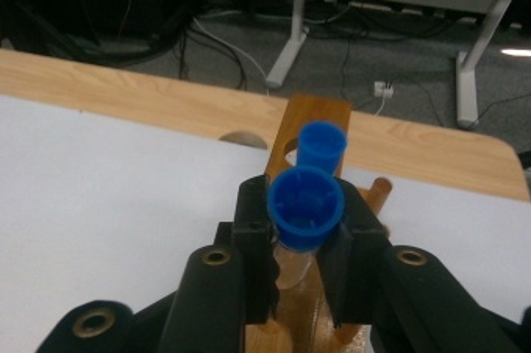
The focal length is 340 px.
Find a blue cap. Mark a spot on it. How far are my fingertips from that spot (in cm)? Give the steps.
Where the fingertips would meet: pixel (286, 206), depth: about 11.2 cm
Blue cap: pixel (305, 196), depth: about 9.3 cm
Forward = object depth - fingertip depth = 9.3 - 11.2 = -1.9 cm
Right of the fingertips: about 0.4 cm
Down from the fingertips: about -0.4 cm
Total distance = sqrt(forward^2 + right^2 + down^2) = sqrt((-1.9)^2 + 0.4^2 + (-0.4)^2) = 2.0 cm
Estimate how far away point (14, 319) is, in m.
0.198
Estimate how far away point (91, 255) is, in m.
0.223
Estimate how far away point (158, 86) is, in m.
0.376
